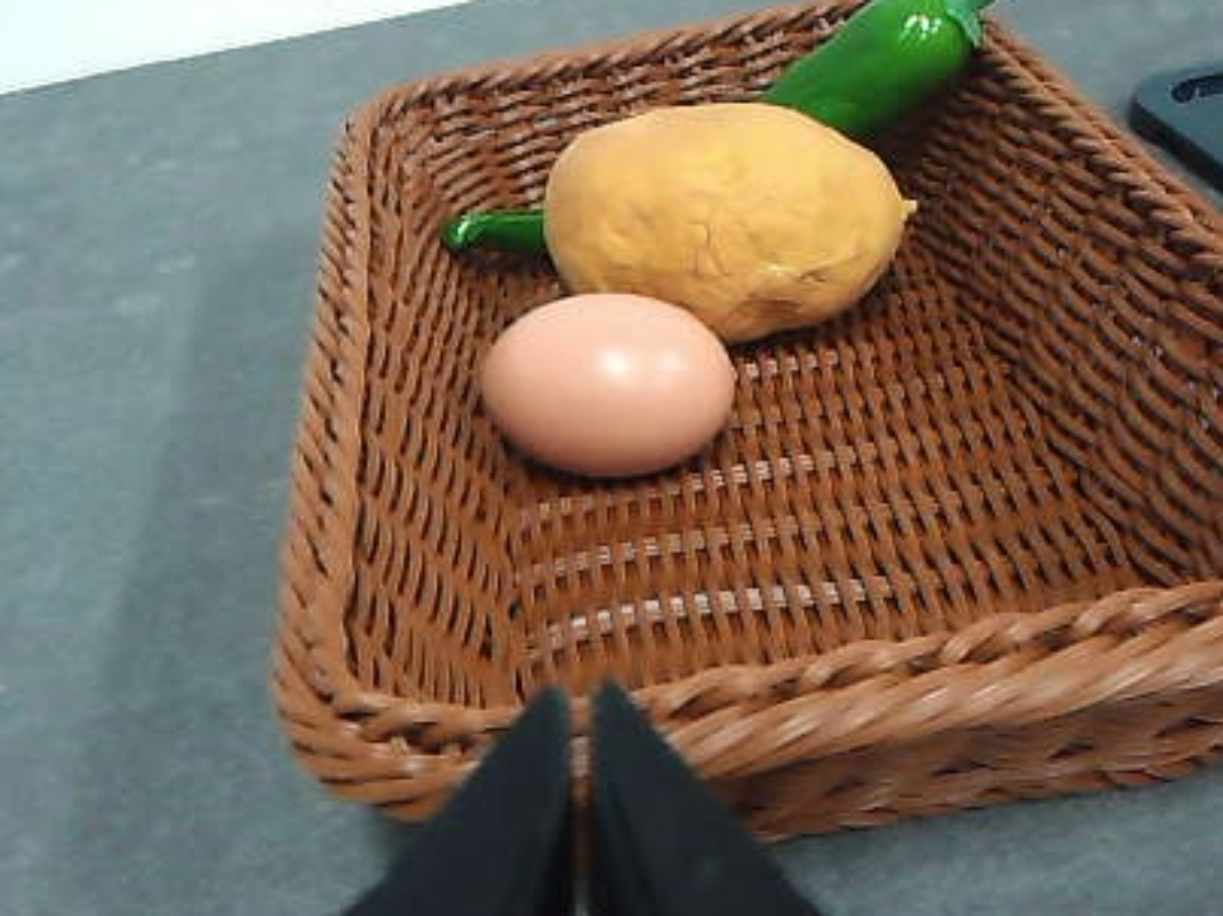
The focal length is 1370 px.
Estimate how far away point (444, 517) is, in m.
0.30
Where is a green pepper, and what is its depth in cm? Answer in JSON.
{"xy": [881, 56], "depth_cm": 38.7}
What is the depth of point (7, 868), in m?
0.27
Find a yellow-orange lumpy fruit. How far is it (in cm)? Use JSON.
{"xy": [726, 210], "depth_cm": 33.9}
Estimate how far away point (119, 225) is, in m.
0.54
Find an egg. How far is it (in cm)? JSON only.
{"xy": [611, 383], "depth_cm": 31.0}
